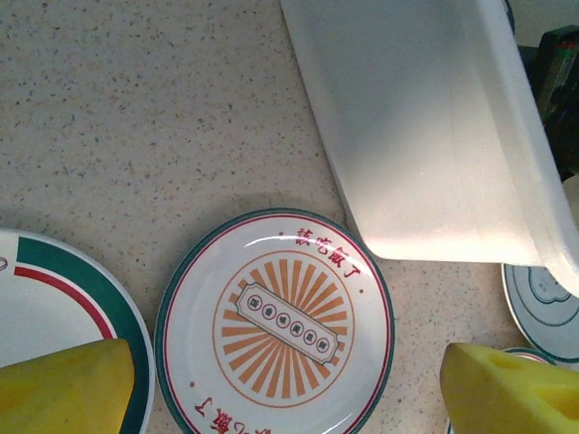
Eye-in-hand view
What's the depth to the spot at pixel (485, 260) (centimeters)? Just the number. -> 22
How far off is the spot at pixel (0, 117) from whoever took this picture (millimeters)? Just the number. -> 233
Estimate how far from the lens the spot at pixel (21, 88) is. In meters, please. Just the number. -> 0.24
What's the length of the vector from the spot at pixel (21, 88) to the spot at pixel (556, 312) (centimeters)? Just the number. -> 51
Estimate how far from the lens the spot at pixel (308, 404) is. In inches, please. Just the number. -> 11
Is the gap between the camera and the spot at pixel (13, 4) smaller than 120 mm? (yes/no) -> No
